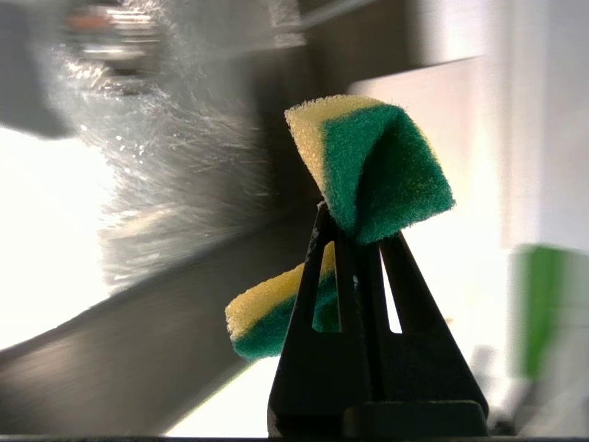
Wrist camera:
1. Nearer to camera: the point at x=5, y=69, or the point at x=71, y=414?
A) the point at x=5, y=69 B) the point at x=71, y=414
B) the point at x=71, y=414
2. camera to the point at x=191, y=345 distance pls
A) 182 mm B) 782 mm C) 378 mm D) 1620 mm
C) 378 mm
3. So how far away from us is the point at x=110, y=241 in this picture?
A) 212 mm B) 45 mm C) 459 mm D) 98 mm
C) 459 mm
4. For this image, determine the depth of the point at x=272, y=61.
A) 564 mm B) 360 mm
A) 564 mm
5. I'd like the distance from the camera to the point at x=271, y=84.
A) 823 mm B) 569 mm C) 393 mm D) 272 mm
B) 569 mm
